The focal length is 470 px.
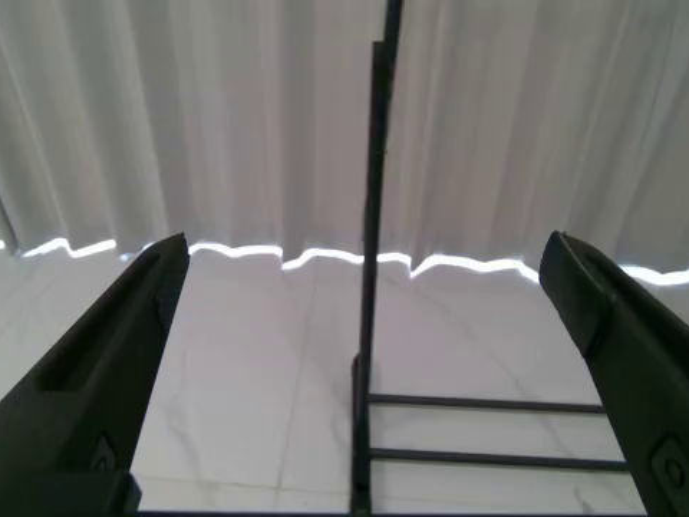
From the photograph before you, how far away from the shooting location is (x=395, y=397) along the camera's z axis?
1.07 meters

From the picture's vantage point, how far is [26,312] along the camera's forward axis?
1.28 metres

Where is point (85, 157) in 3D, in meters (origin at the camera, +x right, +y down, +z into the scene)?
(-0.774, -0.303, 1.365)

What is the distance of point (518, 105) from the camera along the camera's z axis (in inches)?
50.75

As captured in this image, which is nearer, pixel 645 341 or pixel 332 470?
pixel 645 341

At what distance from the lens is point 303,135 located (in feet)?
4.41

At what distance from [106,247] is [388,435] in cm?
110.0

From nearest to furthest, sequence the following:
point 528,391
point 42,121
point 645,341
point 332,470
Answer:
point 645,341, point 332,470, point 528,391, point 42,121

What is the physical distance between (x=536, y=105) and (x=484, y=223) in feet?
1.22

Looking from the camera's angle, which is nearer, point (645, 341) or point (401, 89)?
point (645, 341)

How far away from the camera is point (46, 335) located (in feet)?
3.96

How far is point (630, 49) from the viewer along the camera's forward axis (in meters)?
1.21

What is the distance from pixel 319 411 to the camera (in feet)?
3.42

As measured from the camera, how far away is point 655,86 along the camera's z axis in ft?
4.10

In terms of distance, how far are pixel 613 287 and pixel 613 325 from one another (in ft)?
0.06

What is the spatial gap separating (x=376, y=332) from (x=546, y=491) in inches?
20.84

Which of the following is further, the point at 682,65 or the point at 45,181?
the point at 45,181

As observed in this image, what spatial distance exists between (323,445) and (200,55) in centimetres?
103.3

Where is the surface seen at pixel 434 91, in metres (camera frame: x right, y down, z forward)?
(0.243, -0.451, 1.268)

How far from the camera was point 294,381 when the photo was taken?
1117mm

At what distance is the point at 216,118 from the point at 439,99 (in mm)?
630

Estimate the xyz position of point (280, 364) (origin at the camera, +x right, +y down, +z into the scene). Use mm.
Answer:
(-158, 264, 1160)

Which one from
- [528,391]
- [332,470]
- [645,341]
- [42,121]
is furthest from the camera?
[42,121]
